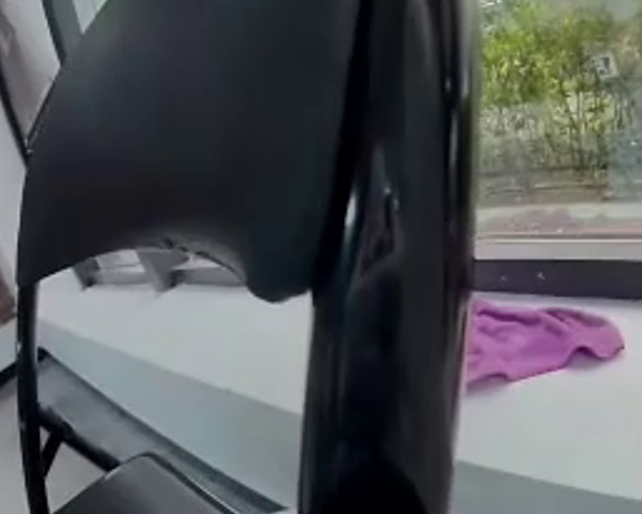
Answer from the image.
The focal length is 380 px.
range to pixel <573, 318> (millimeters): 347
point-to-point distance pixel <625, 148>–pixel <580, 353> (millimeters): 380
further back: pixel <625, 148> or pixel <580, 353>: pixel <625, 148>
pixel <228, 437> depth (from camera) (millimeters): 546
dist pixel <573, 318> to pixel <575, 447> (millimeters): 169
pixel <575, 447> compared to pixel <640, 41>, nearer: pixel <575, 447>
